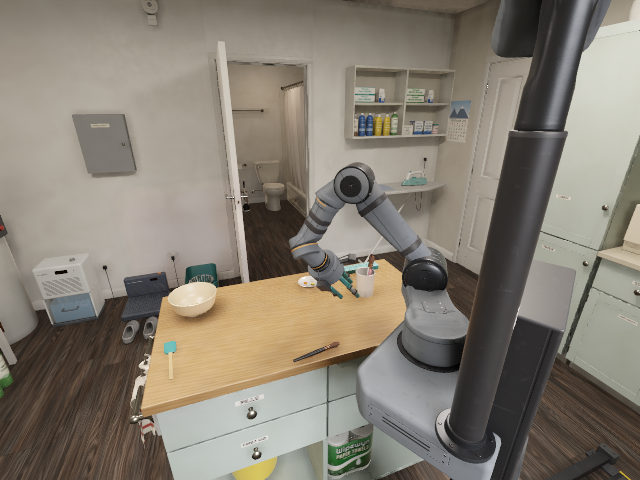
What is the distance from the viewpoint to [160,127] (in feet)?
8.47

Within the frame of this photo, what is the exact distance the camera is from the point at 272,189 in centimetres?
525.2

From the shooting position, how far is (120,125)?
95.69 inches

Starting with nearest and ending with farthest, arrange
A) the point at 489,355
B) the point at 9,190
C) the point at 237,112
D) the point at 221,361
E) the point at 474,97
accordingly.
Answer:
the point at 489,355
the point at 221,361
the point at 9,190
the point at 474,97
the point at 237,112

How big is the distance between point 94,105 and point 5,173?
0.83 meters

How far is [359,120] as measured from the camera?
2994 millimetres

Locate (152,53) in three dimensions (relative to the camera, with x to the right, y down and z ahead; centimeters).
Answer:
(-128.5, -143.1, 239.4)

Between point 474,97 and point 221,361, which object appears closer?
point 221,361

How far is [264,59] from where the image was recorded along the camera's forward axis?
266.1 centimetres

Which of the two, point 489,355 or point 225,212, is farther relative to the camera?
point 225,212

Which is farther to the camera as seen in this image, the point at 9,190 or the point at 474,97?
the point at 474,97

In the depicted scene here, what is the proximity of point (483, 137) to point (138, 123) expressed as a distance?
306.7 cm

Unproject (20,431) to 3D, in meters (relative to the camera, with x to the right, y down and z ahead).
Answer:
(-1.620, 1.036, 1.688)

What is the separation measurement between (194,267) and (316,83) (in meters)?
2.08

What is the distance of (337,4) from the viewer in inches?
106.58

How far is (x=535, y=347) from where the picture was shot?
446 millimetres

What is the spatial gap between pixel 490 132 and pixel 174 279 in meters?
3.33

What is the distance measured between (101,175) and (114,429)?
6.251 ft

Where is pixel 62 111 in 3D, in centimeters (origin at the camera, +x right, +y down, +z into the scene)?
(-192.5, -96.1, 233.4)

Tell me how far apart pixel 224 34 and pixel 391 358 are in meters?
2.81

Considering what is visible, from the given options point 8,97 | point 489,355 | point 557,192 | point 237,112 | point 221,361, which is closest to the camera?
point 489,355

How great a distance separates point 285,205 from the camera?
582.7cm

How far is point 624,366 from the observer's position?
5.690 ft
